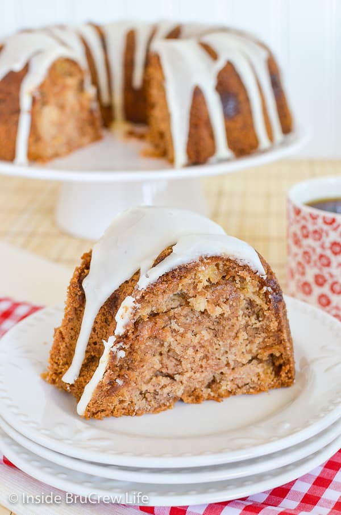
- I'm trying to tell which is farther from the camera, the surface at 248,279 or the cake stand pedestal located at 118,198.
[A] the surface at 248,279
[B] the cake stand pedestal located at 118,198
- [B] the cake stand pedestal located at 118,198
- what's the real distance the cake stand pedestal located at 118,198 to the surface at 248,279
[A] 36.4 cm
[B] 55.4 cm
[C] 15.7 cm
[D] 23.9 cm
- [A] 36.4 cm
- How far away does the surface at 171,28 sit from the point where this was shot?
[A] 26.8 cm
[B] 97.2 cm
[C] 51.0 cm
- [B] 97.2 cm
